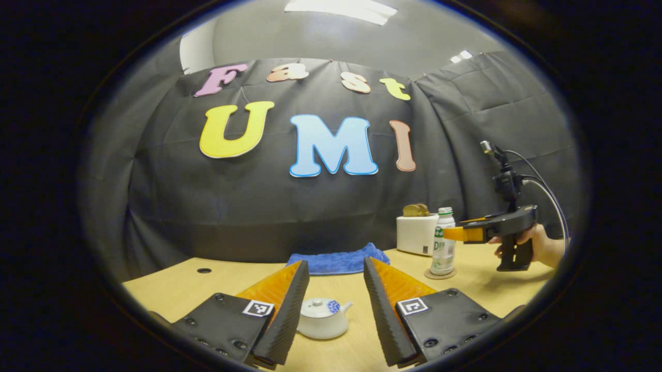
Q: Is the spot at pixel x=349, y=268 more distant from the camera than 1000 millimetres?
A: No
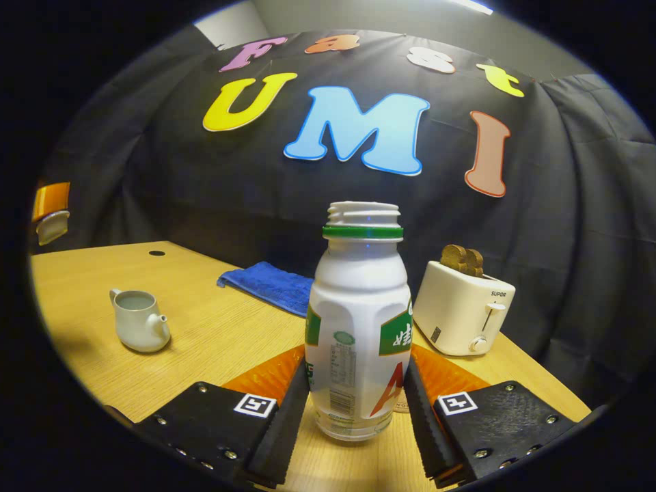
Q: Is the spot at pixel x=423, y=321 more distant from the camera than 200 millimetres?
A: Yes
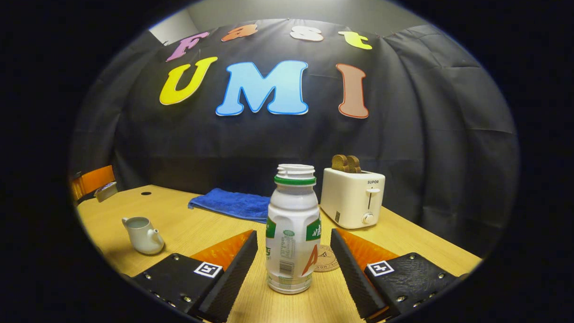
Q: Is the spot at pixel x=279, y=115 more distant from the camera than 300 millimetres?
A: Yes
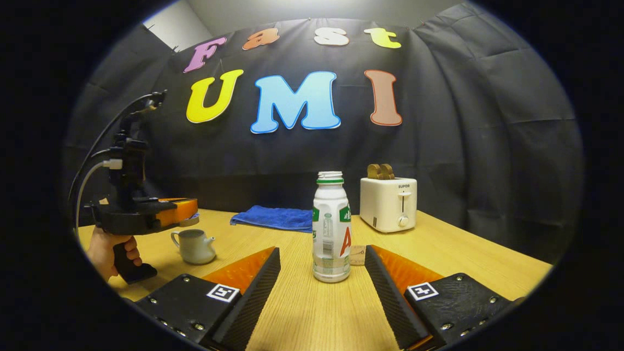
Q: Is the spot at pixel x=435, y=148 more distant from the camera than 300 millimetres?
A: Yes
